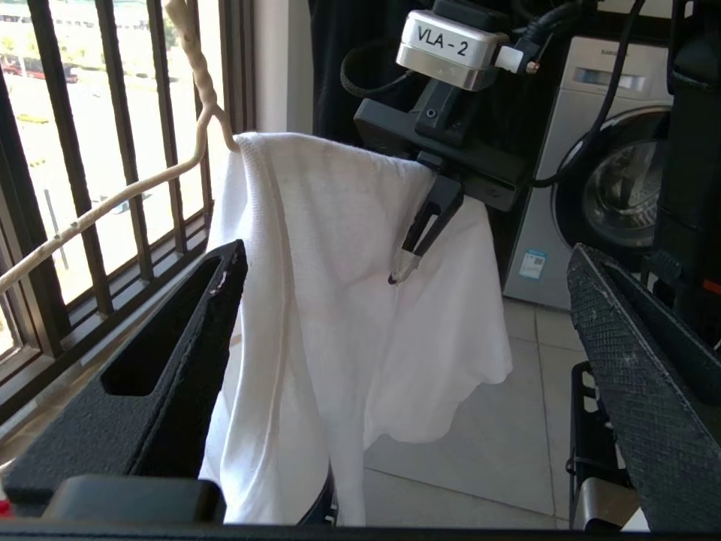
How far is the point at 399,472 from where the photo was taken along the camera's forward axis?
107.7 cm

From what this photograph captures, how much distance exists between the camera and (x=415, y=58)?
0.226 m

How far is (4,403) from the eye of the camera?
0.720 metres

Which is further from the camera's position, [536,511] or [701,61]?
[536,511]

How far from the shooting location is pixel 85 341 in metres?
0.875

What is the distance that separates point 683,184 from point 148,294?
94.7 centimetres

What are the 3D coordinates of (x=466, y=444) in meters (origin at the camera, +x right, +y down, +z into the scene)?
(0.254, 0.415, 1.154)

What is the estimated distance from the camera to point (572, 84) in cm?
131.7

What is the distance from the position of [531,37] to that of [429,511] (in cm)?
98.3

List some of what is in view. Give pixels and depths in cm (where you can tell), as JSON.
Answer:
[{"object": "washing machine", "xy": [612, 181], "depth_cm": 151.4}, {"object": "garment", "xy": [320, 285]}, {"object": "black rack", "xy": [589, 443], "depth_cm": 57.5}]

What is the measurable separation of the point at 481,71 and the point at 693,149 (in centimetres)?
30.3

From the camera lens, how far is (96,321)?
2.977 feet

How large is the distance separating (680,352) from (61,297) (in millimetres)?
952

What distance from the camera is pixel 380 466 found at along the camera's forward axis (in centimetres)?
108.5

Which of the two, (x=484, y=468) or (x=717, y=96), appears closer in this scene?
(x=717, y=96)

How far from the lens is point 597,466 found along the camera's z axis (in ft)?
1.783

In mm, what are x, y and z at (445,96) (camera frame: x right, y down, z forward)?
(47, -97, 272)
